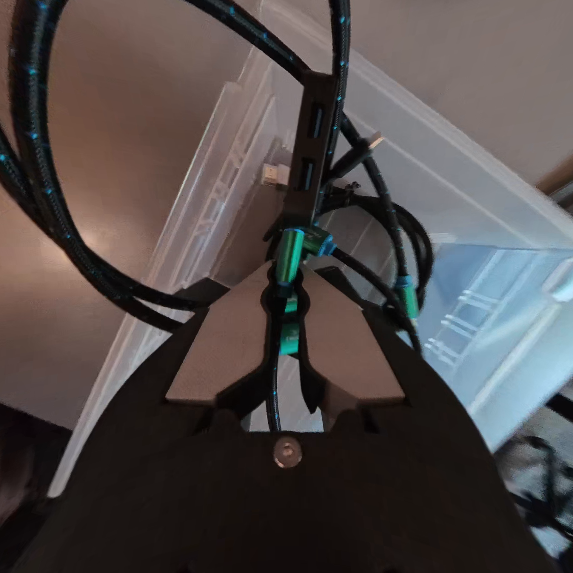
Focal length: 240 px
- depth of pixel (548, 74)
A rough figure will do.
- roughly 8in
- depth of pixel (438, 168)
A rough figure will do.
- roughly 5in
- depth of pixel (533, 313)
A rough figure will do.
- roughly 6in
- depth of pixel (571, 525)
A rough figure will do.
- roughly 51in
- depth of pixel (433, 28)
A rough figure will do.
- roughly 7in
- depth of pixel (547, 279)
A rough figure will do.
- roughly 6in
